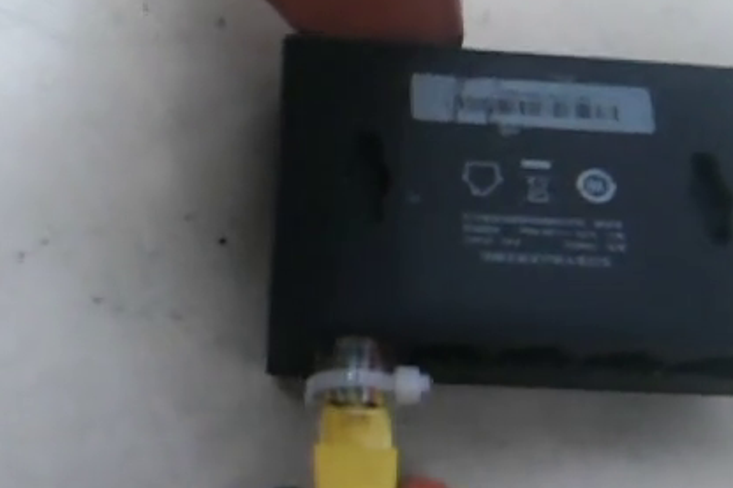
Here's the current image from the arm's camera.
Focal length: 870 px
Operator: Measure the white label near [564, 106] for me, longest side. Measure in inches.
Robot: 1.6 in
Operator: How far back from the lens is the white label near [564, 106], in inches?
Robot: 5.3 in
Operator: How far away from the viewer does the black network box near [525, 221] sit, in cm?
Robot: 12.6 cm
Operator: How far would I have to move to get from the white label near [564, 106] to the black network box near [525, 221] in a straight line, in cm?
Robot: 2.3 cm
